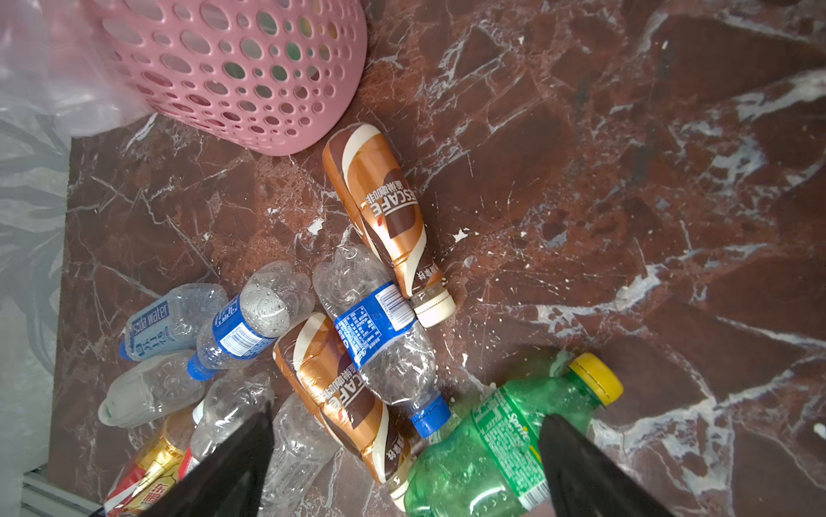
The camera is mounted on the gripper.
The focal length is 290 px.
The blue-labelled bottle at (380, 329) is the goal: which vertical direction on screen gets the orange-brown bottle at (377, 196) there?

down

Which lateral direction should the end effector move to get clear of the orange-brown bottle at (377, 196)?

right

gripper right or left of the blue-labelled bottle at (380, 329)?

right

